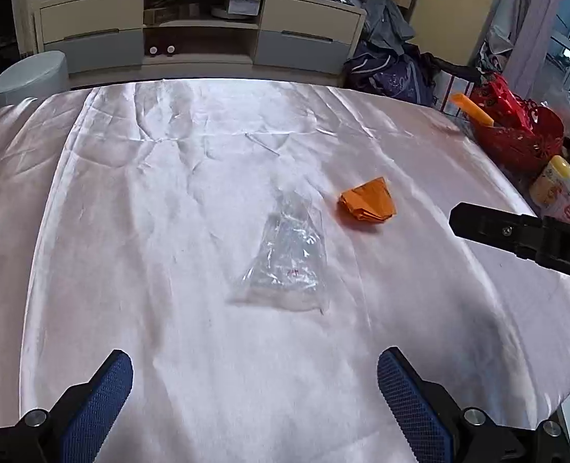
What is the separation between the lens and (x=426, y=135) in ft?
1.463

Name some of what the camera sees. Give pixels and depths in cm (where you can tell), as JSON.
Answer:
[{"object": "crumpled orange paper", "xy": [367, 204], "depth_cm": 26.5}, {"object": "TV cabinet", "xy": [200, 32], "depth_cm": 125.4}, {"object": "pale satin tablecloth", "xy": [154, 242], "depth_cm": 21.0}, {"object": "clear plastic bag", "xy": [286, 258]}]

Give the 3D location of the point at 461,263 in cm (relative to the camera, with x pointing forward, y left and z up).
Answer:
(27.2, -17.2, -2.7)

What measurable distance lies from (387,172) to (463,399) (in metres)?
0.247

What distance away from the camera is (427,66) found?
1422 millimetres

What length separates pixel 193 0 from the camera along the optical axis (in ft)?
3.686

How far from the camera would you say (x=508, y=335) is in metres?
0.228

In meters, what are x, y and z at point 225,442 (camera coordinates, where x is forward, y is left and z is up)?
(0.138, 0.030, -0.111)

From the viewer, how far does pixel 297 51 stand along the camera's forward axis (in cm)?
133.0

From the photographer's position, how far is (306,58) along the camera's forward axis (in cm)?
137.3

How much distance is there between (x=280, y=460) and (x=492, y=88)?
65.3 cm

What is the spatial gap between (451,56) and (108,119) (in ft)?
6.253

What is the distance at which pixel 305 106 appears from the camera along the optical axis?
0.404 meters

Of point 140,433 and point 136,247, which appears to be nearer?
point 140,433

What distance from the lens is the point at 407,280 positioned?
242mm

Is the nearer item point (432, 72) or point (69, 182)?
point (69, 182)

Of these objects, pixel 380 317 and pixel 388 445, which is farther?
pixel 380 317

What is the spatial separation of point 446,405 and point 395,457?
11.8cm
